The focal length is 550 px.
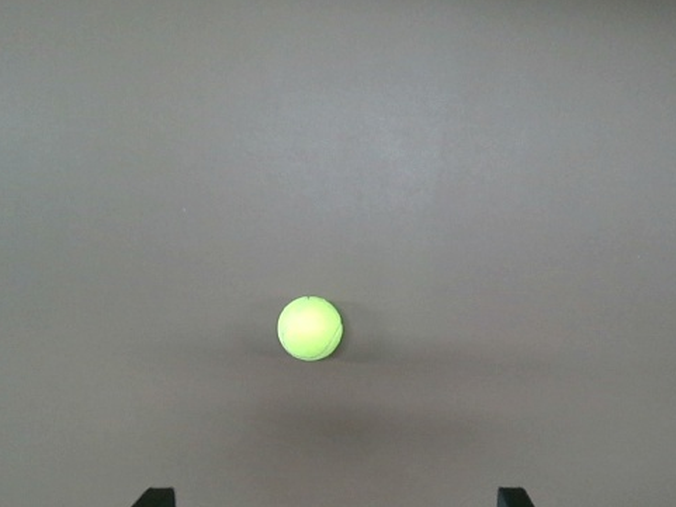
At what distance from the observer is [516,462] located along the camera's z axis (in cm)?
57.1

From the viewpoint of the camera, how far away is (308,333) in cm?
53.7

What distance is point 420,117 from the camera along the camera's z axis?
0.57 metres

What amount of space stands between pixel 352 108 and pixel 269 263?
18.3 cm

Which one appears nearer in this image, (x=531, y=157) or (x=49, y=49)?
(x=531, y=157)

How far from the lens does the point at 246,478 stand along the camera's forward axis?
1.964 ft

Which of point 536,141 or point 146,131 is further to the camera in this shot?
point 146,131

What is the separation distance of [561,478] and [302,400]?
297 millimetres

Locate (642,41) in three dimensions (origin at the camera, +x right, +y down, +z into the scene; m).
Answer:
(0.308, -0.215, 0.544)

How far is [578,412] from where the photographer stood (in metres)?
0.56

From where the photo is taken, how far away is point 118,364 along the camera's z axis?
1.990 ft

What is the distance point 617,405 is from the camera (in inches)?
22.02

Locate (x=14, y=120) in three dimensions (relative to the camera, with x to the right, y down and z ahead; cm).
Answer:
(-34.1, -14.0, 60.6)

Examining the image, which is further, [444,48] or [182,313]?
[182,313]

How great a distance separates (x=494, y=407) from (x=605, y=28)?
16.07 inches

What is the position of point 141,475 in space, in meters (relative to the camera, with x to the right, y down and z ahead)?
(-0.221, 0.250, 0.609)

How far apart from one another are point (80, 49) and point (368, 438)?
0.51m

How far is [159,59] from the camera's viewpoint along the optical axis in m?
0.59

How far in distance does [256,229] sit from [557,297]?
1.072 feet

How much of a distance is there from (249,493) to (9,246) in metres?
0.38

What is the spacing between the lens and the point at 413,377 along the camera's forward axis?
578 millimetres
